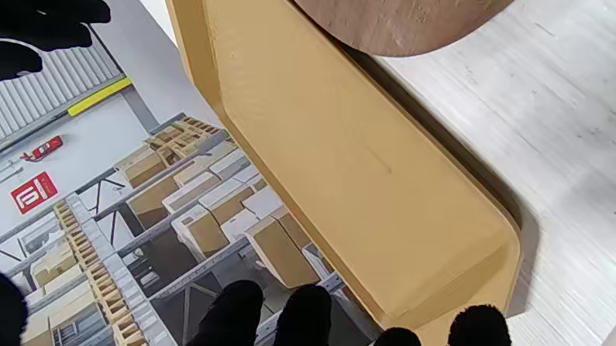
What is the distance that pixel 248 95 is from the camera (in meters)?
0.416

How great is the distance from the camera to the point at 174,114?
782 millimetres

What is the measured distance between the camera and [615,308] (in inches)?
8.00

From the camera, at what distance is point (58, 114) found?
0.809 metres

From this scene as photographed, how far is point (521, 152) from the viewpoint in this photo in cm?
20.7

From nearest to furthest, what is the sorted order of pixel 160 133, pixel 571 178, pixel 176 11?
pixel 571 178 → pixel 176 11 → pixel 160 133

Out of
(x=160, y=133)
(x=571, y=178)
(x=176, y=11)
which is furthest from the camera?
(x=160, y=133)

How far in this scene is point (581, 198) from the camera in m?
0.191

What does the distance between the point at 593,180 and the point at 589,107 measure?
3.4cm

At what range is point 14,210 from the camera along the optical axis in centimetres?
69.8

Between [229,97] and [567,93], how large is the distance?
1.153 ft

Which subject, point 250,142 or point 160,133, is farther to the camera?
point 160,133

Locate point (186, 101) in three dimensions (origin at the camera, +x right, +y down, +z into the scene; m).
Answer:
(-0.226, -0.131, 0.795)

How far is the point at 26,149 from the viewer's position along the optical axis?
2.515 ft

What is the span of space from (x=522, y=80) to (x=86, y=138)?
766mm

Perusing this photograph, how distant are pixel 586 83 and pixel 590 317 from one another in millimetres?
133

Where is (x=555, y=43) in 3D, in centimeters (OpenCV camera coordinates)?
(9.6, -4.9, 16.9)

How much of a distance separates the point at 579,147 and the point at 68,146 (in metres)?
0.802

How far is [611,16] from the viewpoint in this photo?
14.7cm

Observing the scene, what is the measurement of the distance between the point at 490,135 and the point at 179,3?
30.6 cm

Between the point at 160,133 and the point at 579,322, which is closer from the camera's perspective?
the point at 579,322

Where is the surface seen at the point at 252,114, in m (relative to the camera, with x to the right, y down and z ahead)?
(-0.056, -0.058, 0.432)
